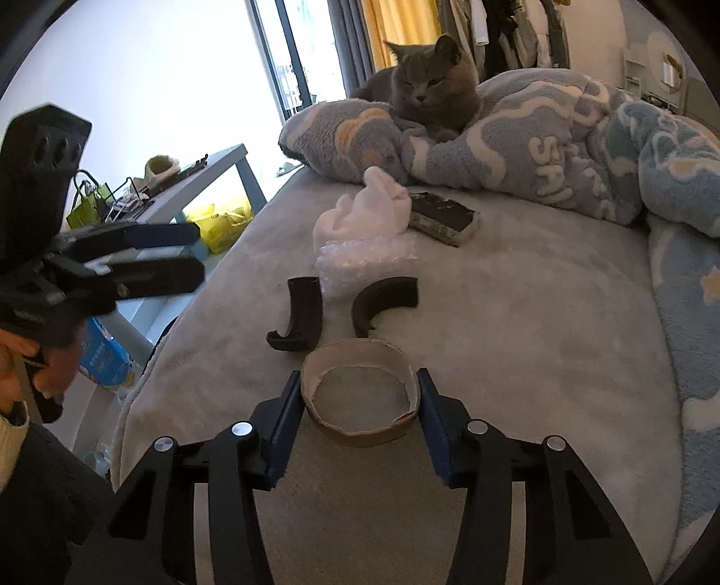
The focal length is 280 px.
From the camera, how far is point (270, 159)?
1891 mm

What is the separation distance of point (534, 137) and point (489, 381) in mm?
259

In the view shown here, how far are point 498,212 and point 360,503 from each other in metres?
0.271

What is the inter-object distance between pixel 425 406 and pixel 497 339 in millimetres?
71

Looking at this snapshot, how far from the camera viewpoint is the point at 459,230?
0.201 m

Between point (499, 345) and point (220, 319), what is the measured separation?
0.603ft

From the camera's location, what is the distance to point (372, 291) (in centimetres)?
15.7

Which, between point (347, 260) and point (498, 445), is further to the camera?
point (347, 260)

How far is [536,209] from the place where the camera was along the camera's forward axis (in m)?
0.242

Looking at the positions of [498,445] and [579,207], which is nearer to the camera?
[498,445]

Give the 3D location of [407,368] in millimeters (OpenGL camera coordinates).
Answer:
(21, -29, -121)

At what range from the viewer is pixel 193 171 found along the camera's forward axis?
63.2 cm

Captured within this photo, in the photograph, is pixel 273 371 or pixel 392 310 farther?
pixel 392 310

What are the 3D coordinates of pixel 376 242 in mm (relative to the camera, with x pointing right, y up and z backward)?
(11, 37, -167)

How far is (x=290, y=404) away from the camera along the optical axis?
0.309ft

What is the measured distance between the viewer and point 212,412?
0.432ft

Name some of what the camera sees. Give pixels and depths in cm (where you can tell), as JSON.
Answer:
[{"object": "grey cat", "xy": [432, 86], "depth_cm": 24.1}, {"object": "brown cardboard ring", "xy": [360, 396]}, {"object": "white sock", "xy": [374, 212], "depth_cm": 17.9}, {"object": "bed", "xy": [518, 342], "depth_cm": 13.7}, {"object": "blue-and-white fleece blanket", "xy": [563, 149], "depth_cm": 21.3}, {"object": "dark flat packet", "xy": [443, 217], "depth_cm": 21.2}]

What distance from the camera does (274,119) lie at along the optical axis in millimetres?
1839
